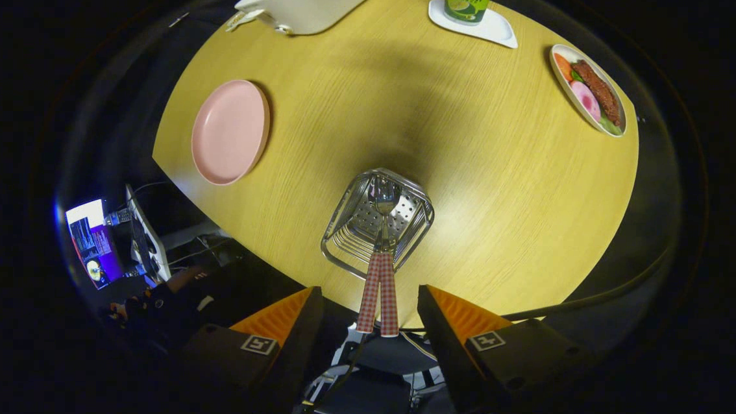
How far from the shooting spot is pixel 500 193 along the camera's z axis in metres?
0.236

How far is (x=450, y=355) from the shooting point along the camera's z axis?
6.4 centimetres

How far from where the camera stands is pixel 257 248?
0.359 meters

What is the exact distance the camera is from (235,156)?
0.322 m

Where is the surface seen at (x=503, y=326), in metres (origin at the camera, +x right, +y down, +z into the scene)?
(0.066, 0.066, 0.071)

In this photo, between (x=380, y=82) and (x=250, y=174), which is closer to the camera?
(x=380, y=82)

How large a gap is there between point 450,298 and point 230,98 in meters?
0.464

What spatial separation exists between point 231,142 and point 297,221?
0.217 meters

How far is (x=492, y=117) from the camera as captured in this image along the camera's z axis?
217 millimetres

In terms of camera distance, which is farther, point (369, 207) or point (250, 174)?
point (250, 174)

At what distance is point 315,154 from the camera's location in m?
0.288

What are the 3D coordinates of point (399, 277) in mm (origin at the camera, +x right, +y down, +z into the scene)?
(46, 119, 296)

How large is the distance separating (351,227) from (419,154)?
14.0 cm

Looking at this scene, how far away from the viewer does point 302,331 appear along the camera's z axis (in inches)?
3.21

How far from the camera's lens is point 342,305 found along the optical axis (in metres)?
0.345

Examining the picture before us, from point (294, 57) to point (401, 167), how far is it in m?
0.289

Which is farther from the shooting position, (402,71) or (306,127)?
(306,127)
